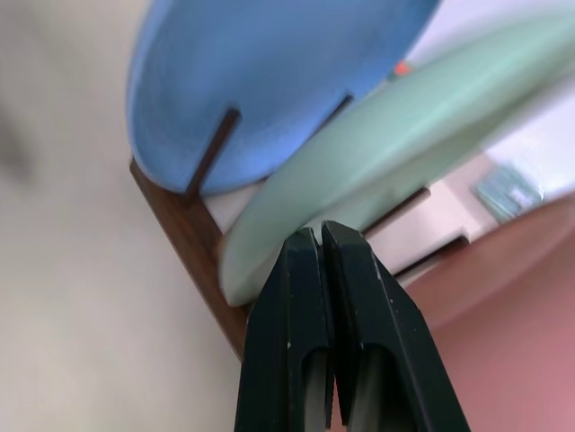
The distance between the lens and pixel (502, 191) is 50.4 cm.
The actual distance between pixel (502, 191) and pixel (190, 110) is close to 48.6 cm.
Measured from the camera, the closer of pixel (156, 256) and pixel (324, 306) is pixel (324, 306).
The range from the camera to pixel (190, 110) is 18.3 cm.
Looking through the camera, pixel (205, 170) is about 20.4 cm away.
